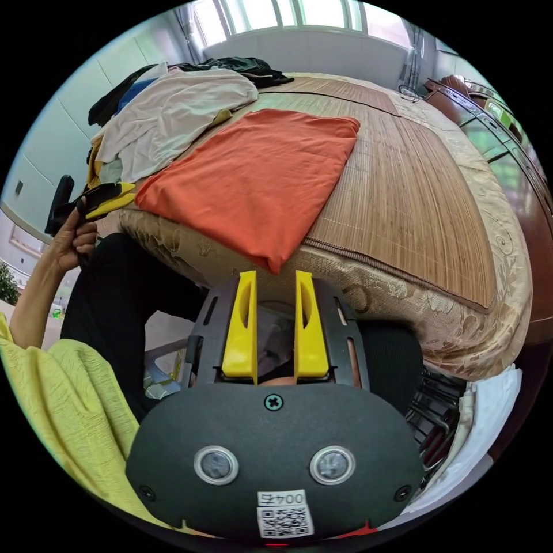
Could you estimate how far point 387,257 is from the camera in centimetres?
18.5

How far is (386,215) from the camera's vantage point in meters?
0.20

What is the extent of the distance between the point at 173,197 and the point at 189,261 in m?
0.12

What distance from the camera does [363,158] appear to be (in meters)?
0.24

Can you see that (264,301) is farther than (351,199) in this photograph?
Yes

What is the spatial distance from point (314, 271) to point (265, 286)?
0.258 ft

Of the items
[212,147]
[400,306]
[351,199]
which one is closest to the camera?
[400,306]

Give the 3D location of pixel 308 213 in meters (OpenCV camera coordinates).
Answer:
(0.045, -0.089, 0.199)

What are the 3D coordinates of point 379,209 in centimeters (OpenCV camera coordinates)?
(16.2, -11.1, 20.5)

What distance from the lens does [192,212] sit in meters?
0.22

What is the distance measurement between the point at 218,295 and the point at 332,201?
0.702 ft

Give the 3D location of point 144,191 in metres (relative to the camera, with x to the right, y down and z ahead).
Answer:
(-0.286, -0.198, 0.254)

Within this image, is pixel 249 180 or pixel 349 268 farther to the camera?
pixel 249 180

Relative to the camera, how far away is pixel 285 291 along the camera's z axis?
0.771 ft

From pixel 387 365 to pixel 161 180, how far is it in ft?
1.63

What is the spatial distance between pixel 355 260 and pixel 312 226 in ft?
0.24

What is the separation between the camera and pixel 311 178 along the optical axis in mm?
217

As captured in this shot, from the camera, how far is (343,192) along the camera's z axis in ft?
0.72

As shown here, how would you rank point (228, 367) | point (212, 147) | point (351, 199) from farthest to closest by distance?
point (212, 147)
point (351, 199)
point (228, 367)

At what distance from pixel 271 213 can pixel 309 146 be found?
189 mm

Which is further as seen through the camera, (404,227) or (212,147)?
(212,147)

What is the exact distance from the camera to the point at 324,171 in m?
0.22

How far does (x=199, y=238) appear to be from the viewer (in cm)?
24.3
